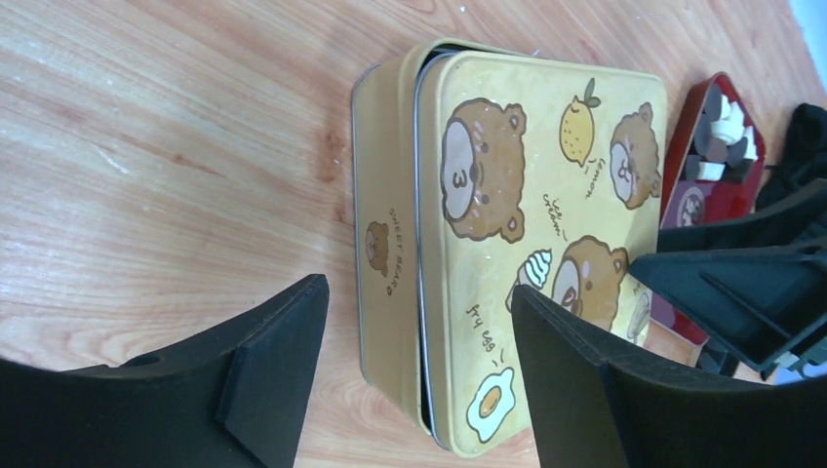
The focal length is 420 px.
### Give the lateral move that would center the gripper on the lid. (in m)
Right by 0.056 m

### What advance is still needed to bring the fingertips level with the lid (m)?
0.084 m

